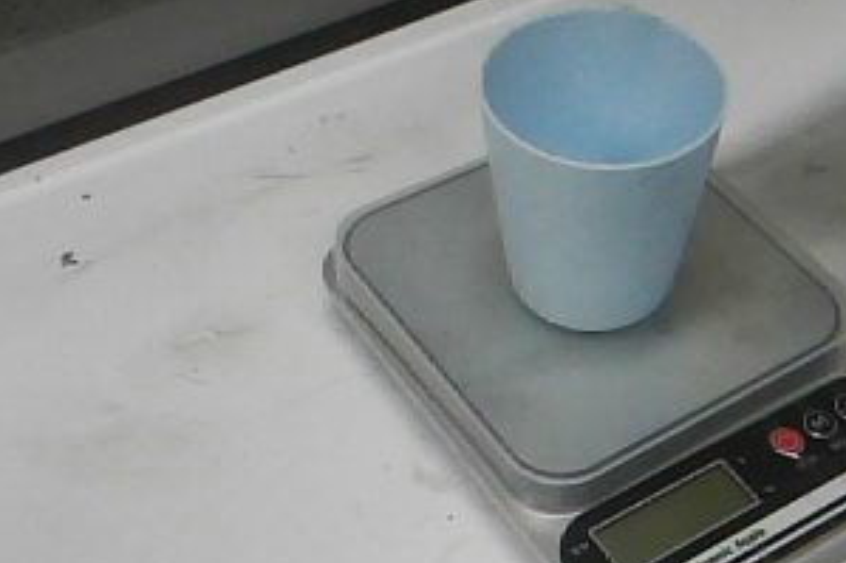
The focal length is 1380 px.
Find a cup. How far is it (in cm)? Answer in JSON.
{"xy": [604, 100], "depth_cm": 45.4}
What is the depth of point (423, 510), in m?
0.464
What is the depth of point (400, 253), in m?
0.488
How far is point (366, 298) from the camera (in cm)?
48.0
